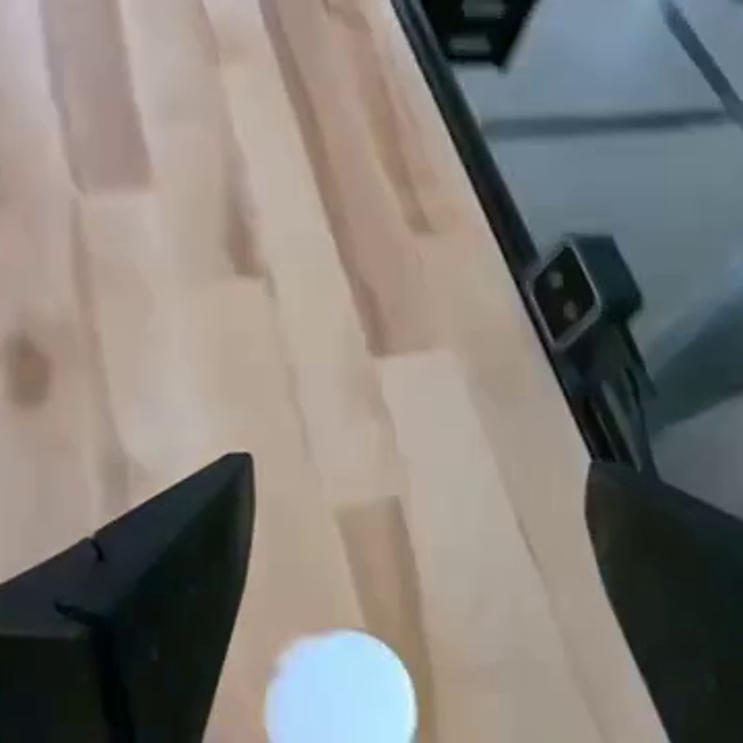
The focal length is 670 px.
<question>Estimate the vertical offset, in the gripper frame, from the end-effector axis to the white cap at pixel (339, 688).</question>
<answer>down: 0.105 m</answer>
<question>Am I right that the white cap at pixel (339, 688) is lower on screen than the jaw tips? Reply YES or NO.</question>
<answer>YES</answer>
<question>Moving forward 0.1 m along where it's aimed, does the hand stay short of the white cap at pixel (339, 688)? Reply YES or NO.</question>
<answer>NO</answer>
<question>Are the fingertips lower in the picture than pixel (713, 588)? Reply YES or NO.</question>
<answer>NO</answer>
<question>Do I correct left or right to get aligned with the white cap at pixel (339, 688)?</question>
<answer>left</answer>
